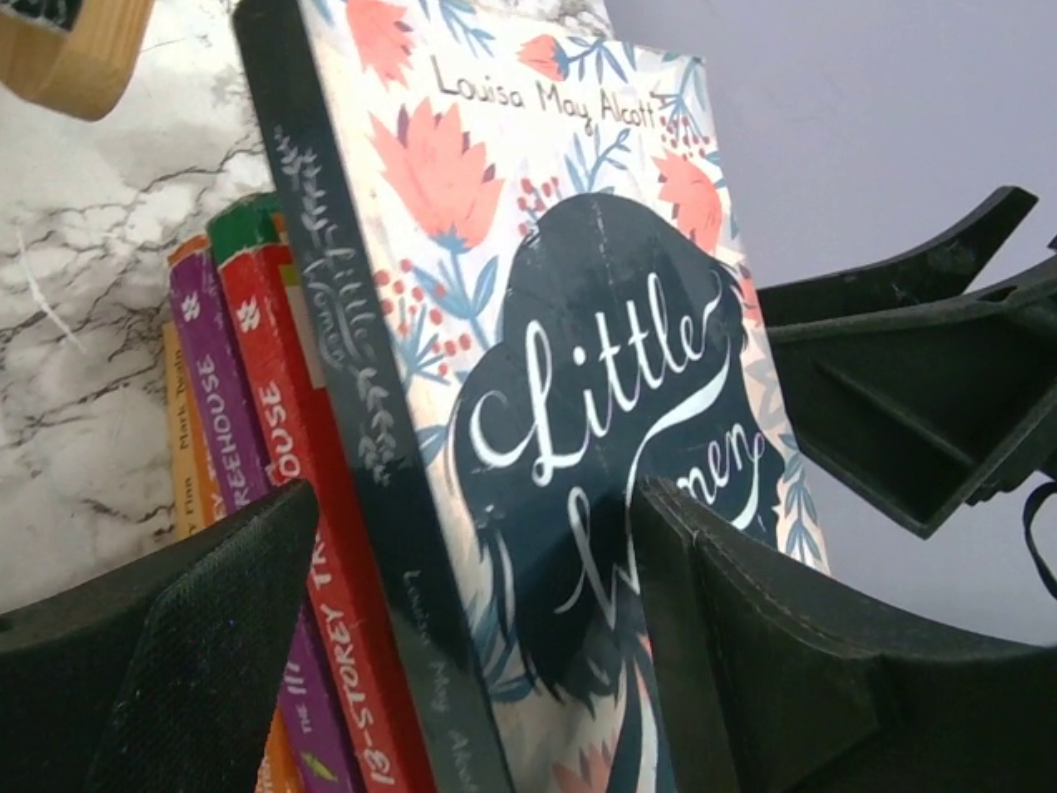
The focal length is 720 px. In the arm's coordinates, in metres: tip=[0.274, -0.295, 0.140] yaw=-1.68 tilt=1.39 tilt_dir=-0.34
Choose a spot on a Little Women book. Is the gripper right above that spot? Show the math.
Little Women book: pixel (492, 152)
Spot straight below the gripper: (471, 492)
Gap right in the picture ~ -0.025 m (as if seen from straight overhead; perspective puts the point's pixel right of the landing spot)
Gap up in the picture ~ 0.059 m
Picture right, in the arm's axes = (cos(yaw), sin(yaw)) = (cos(-1.68), sin(-1.68)) = (-0.109, -0.994)
Picture up, in the arm's axes = (-sin(yaw), cos(yaw)) = (0.994, -0.109)
Move = gap right * picture right + gap up * picture up = -0.025 * (-0.109, -0.994) + 0.059 * (0.994, -0.109) = (0.061, 0.018) m
Goal = tip + move = (0.274, -0.295) + (0.061, 0.018) = (0.335, -0.277) m
Length of the move = sqrt(0.061**2 + 0.018**2) = 0.064 m
Lined up (within 0.02 m)? 0.064 >= 0.02, so no
